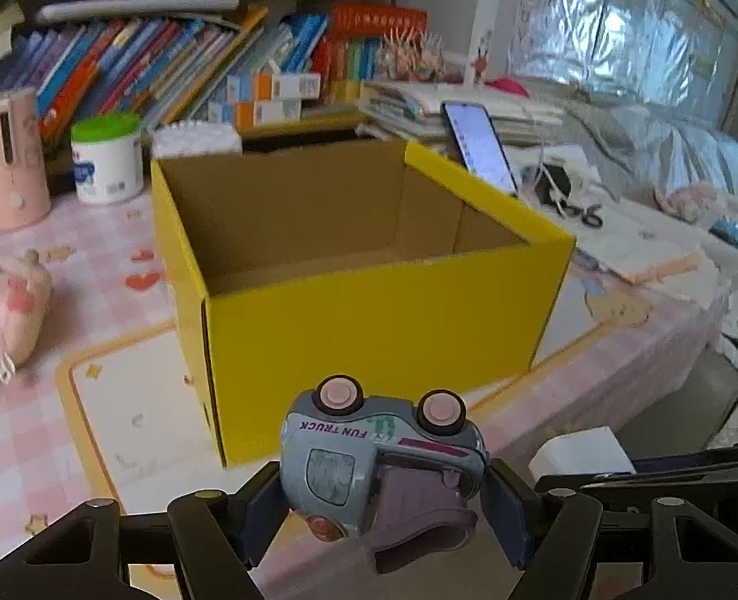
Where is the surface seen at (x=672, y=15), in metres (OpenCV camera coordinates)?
(1.379, -1.379, 1.748)

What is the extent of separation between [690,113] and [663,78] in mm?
589

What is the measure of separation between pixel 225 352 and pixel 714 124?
359.5 cm

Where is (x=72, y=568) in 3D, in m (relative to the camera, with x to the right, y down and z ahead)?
(-0.048, 0.041, 0.061)

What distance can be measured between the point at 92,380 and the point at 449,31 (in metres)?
0.93

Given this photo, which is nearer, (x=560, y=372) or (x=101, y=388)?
(x=101, y=388)

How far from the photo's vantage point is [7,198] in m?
0.47

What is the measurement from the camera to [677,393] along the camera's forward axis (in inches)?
30.21

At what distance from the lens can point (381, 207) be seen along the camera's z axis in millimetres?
492

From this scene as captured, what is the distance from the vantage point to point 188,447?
28.3cm

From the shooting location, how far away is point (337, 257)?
496 millimetres

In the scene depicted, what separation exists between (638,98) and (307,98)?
1.82 metres

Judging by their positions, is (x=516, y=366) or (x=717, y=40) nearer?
(x=516, y=366)

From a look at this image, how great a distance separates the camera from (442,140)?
711 mm

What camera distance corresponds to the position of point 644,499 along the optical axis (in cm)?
12.6

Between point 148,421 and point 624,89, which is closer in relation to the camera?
point 148,421

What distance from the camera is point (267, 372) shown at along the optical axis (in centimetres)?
24.8
